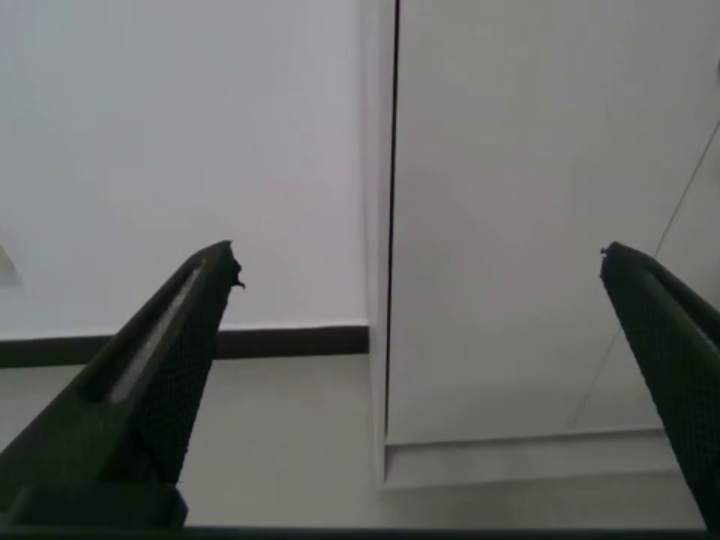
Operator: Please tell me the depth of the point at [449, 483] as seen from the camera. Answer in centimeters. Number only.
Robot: 62.4
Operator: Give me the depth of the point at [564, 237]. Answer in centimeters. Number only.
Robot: 36.4
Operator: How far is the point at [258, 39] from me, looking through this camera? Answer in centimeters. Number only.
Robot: 48.7
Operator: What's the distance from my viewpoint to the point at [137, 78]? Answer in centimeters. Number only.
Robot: 50.4
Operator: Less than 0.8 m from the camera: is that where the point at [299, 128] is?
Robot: yes
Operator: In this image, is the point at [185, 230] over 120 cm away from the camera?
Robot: no
